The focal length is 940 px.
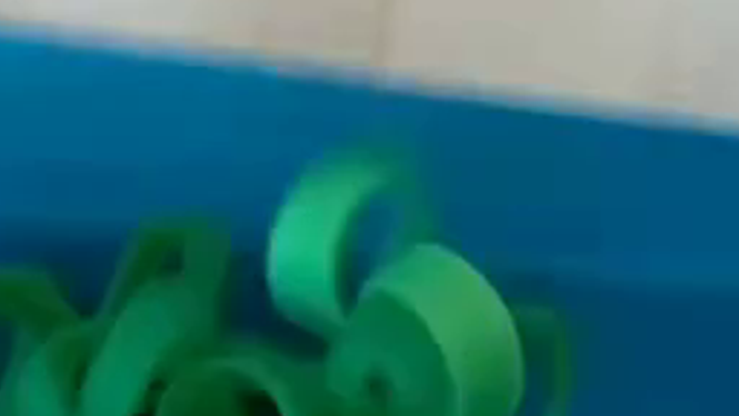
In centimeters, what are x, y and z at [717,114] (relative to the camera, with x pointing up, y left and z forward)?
(1.5, -5.7, 16.0)

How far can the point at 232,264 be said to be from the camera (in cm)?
13.2

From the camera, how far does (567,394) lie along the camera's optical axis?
0.143 meters

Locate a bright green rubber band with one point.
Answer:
(437, 348)

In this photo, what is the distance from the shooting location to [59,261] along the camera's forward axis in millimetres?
127

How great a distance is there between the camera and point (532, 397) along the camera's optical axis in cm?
14.4

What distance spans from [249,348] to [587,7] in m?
0.078

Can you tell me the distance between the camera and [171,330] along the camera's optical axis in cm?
12.1

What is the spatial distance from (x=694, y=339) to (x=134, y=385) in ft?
0.300

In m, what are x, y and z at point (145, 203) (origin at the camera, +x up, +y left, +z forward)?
(0.000, 0.031, 0.130)

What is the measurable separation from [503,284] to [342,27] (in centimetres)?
4.6

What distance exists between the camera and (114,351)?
11.7cm

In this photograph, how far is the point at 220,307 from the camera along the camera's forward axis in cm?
12.8

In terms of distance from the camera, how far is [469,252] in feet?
0.464
